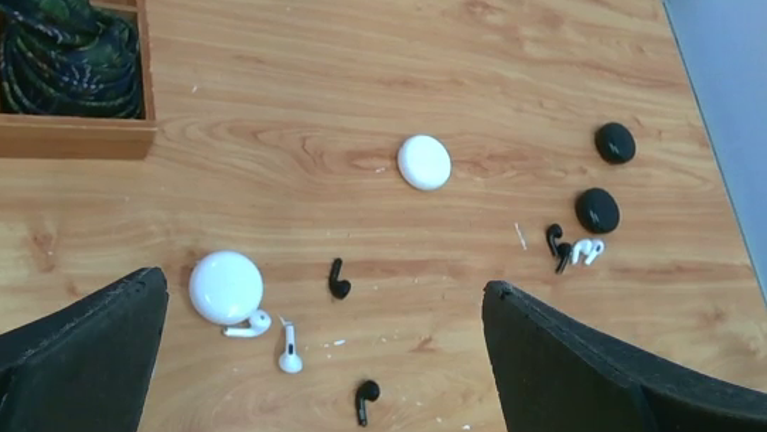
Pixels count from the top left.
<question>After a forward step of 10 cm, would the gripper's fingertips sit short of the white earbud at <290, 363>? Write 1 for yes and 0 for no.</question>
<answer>0</answer>
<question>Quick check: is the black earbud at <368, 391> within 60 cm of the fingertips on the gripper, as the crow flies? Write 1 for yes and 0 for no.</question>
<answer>1</answer>
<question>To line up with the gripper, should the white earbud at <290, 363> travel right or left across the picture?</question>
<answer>Right</answer>
